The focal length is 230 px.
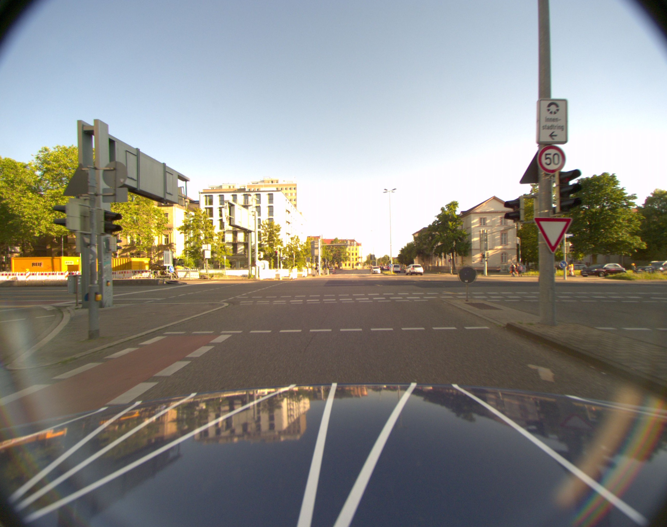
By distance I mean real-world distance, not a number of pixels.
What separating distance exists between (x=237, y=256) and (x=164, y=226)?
1458cm

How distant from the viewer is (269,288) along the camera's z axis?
16.2 metres

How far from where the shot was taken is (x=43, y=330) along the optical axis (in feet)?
22.4

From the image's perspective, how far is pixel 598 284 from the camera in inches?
676

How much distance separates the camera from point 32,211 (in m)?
29.8

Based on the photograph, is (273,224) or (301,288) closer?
(301,288)

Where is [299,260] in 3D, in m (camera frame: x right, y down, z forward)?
(-8.13, -1.24, 53.43)

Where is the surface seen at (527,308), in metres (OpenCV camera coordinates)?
(6.81, 1.49, 8.27)

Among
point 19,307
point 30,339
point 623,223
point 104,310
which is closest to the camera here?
point 30,339

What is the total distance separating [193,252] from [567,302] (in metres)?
47.5

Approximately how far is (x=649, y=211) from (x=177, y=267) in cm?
10176

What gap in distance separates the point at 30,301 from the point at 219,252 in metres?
31.2

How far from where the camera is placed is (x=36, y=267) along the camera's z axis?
2658cm

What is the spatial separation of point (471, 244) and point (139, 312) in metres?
54.1

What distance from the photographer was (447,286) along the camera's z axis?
16353mm

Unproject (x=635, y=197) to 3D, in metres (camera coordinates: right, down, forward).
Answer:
(48.09, -10.95, 37.40)

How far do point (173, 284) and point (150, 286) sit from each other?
1.71 m

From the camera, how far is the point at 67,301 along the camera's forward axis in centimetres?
1183

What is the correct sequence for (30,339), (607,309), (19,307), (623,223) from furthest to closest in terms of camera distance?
(623,223) → (19,307) → (607,309) → (30,339)

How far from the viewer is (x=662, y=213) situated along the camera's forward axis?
189ft

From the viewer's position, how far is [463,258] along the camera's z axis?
54.4 meters

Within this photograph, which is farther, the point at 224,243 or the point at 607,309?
the point at 224,243

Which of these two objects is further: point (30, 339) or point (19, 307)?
point (19, 307)
